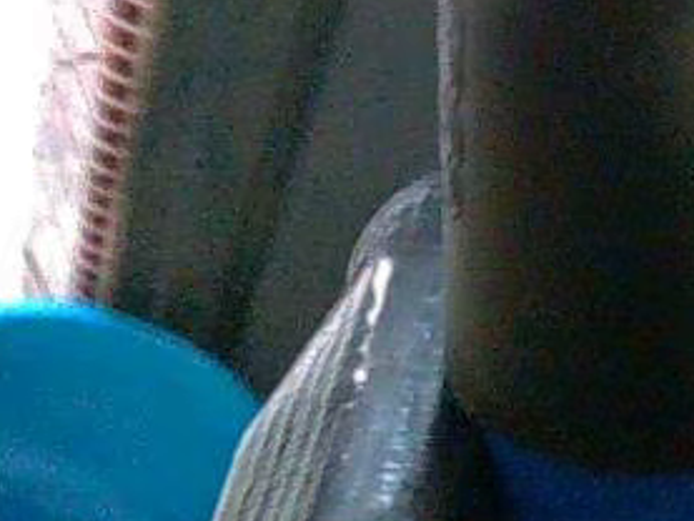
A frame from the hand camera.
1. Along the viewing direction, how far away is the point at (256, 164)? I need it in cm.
67.7
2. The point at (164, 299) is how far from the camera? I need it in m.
0.795
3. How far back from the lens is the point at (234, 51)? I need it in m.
0.606
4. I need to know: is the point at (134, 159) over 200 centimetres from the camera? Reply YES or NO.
NO.
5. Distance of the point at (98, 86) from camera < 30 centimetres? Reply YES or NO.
NO.
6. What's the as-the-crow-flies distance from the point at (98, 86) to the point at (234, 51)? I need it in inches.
3.3
